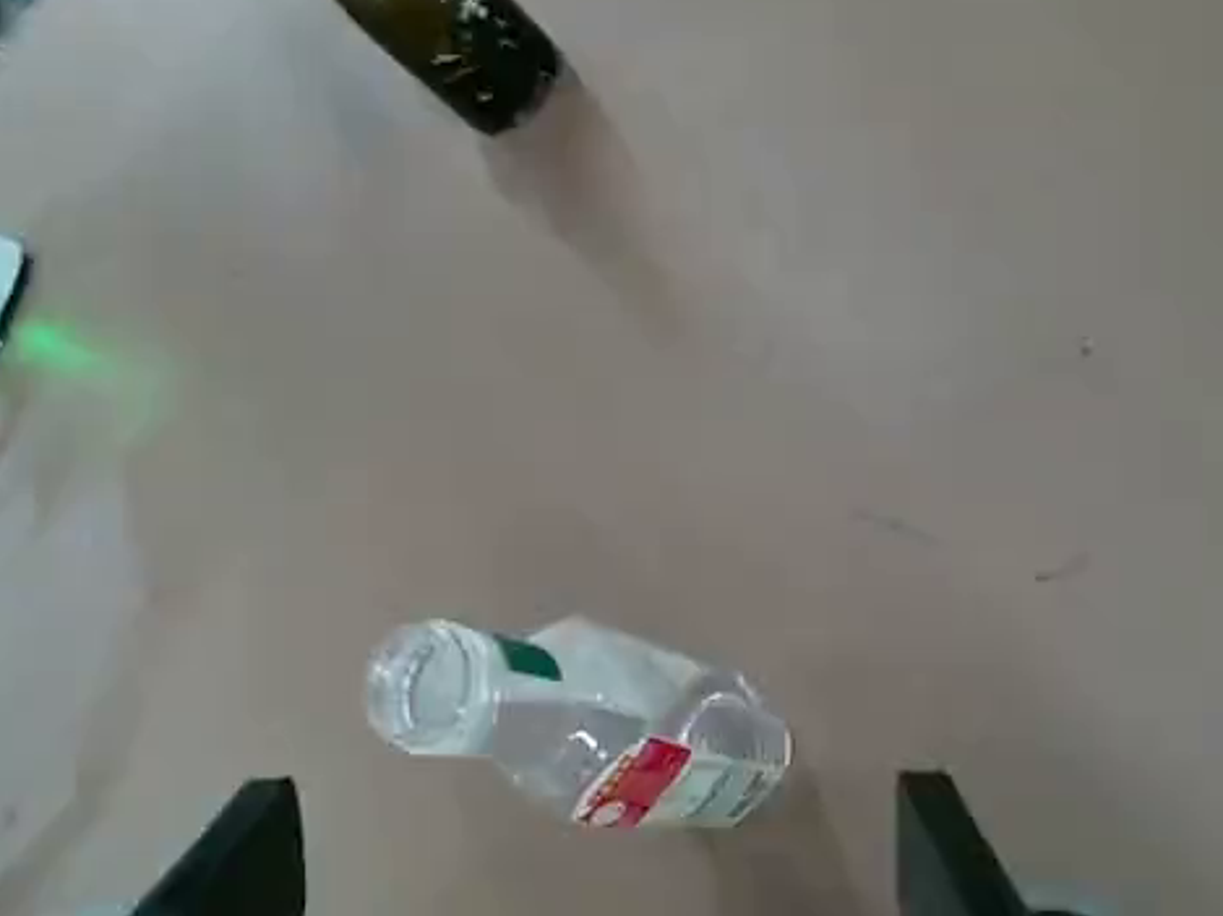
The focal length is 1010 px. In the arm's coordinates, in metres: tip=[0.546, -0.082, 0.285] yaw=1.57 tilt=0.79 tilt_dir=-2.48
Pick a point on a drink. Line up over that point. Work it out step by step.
Drink: pixel (616, 732)
Going straight down, the gripper lands at: (1051, 869)
Gap right in the picture ~ -0.095 m
Gap up in the picture ~ 0.038 m
Picture right, in the arm's axes = (cos(yaw), sin(yaw)) = (cos(1.57), sin(1.57)) = (0.001, 1.000)
Picture up, in the arm's axes = (-sin(yaw), cos(yaw)) = (-1.000, 0.001)
Move = gap right * picture right + gap up * picture up = -0.095 * (0.001, 1.000) + 0.038 * (-1.000, 0.001) = (-0.038, -0.095) m
New position = tip + move = (0.546, -0.082) + (-0.038, -0.095) = (0.508, -0.177) m
Length of the move = sqrt((-0.038)**2 + (-0.095)**2) = 0.102 m
Lined up before moving (within 0.02 m)? 0.102 >= 0.02, so no
